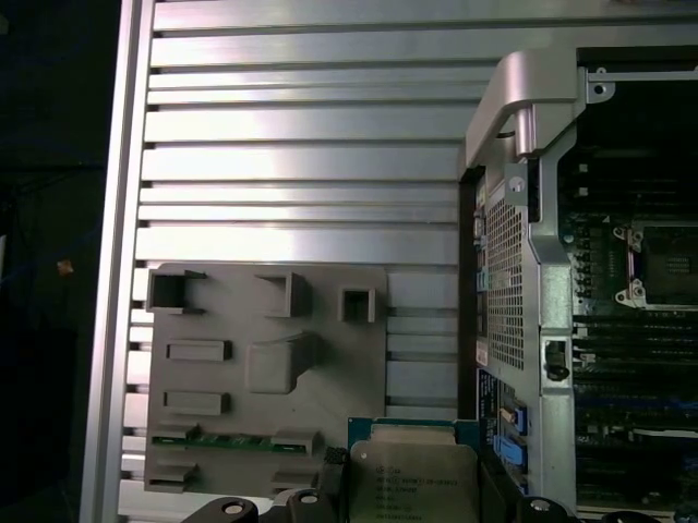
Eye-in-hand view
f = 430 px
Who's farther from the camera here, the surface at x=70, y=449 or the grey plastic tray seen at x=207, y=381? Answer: the surface at x=70, y=449
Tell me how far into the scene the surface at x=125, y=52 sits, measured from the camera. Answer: 44.1cm
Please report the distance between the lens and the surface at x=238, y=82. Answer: 42.8cm
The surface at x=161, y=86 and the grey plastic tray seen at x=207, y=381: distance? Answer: 29.9cm
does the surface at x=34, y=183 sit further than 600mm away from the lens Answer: yes
